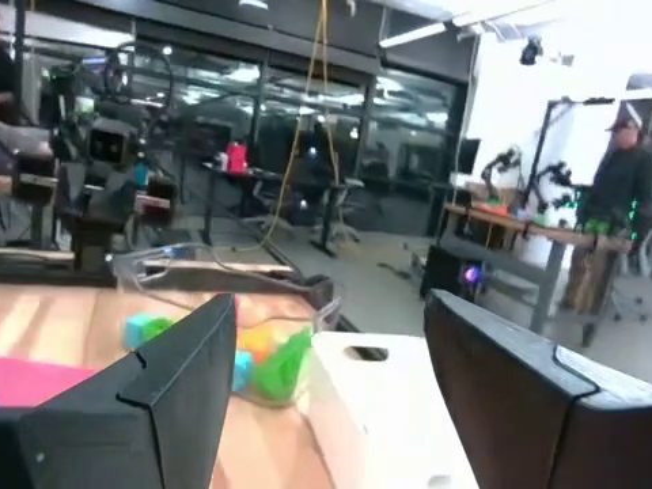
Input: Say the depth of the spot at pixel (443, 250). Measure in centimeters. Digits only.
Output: 362.7
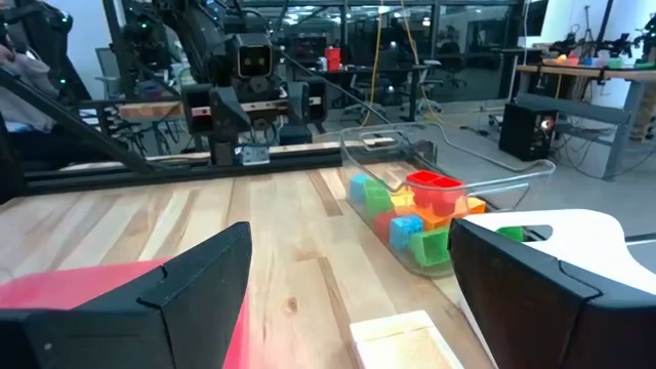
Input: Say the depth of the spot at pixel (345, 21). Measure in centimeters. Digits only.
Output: 425.3
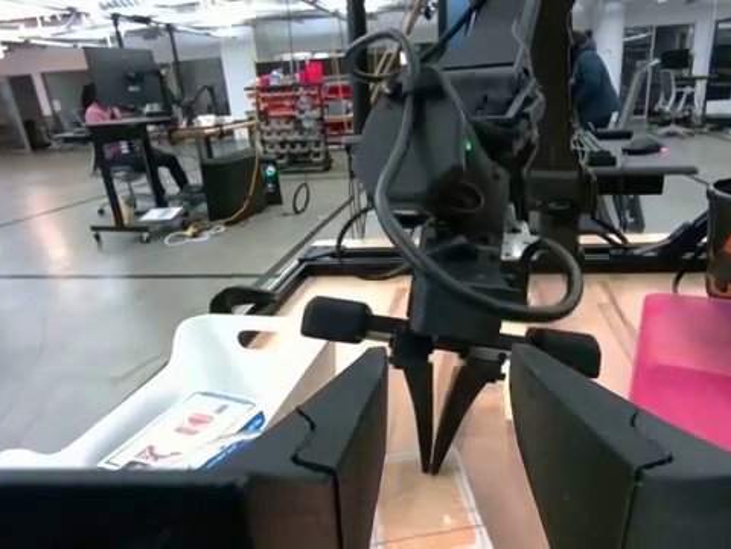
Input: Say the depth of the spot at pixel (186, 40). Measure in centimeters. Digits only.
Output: 502.8
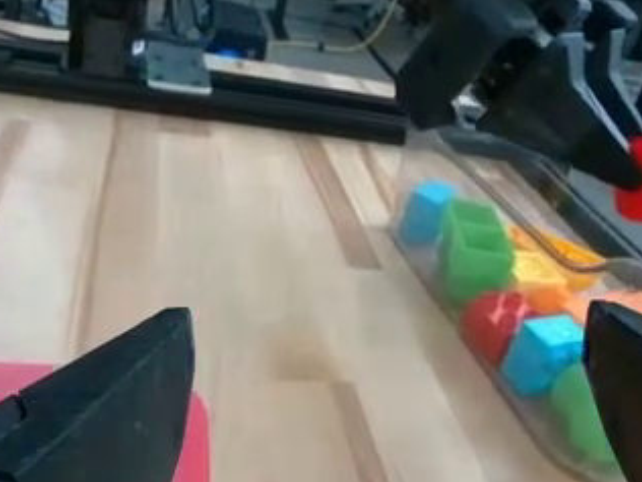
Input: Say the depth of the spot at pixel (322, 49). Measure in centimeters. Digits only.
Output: 365.9
